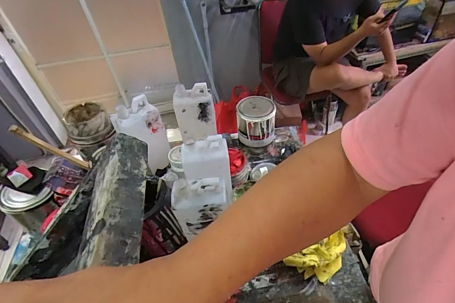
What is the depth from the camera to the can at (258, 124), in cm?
79.9
